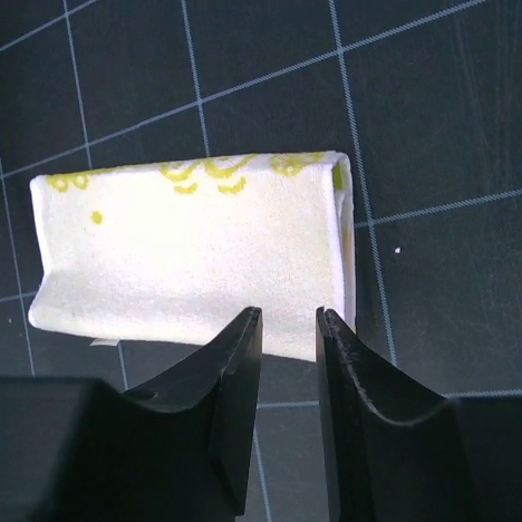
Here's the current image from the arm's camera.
Prompt: Looking at the picture, what's the actual width of the towel at (157, 251)? A rough figure will do.
Response: Best guess: 0.12 meters.

Prompt: So how far away from us is the towel at (157, 251) in this picture? A rough figure will do.
Response: I'd say 0.31 meters.

